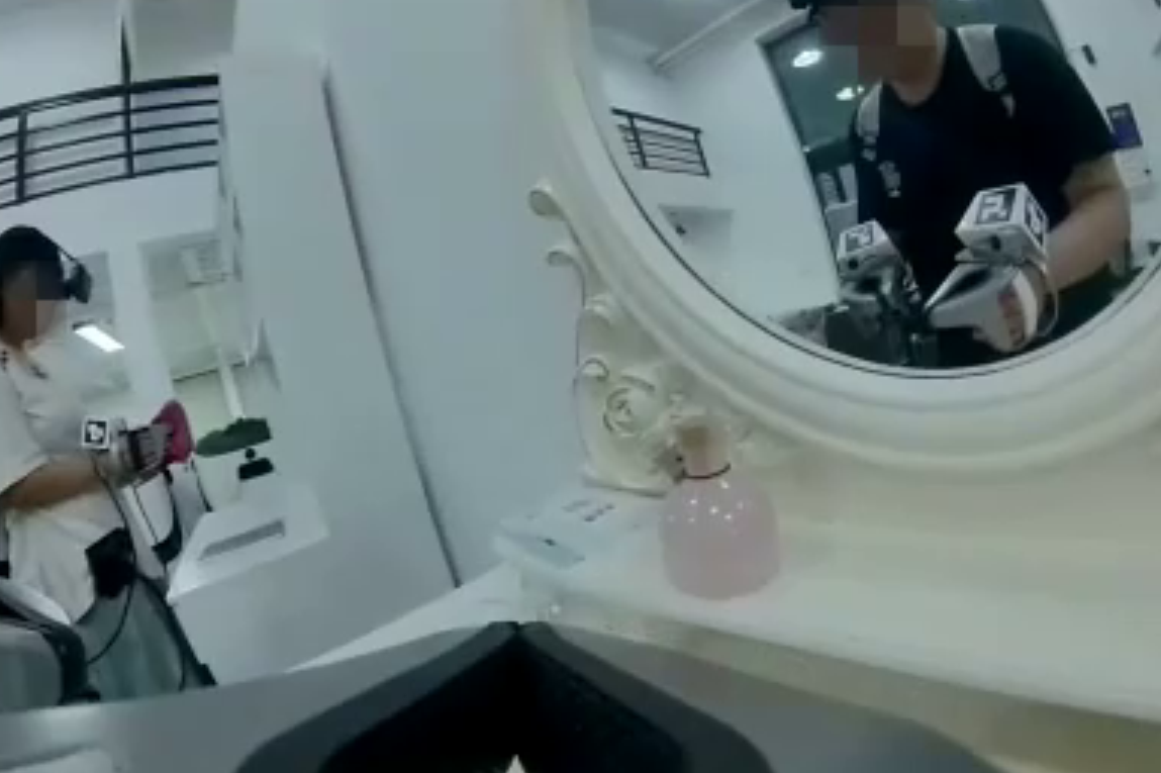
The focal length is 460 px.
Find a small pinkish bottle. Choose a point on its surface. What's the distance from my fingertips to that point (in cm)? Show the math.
Where the fingertips would meet: at (505, 619), depth: about 10.7 cm
Small pinkish bottle: at (713, 525), depth: about 26.1 cm
Ahead = object depth - fingertip depth = 26.1 - 10.7 = 15.4 cm
Right of the fingertips: about 11.6 cm
Down from the fingertips: about 2.0 cm
Distance = sqrt(ahead^2 + right^2 + down^2) = sqrt(15.4^2 + 11.6^2 + 2.0^2) = 19.4 cm
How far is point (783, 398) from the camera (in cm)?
28.9
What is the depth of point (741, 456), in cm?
34.3
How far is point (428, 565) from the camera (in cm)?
105.6
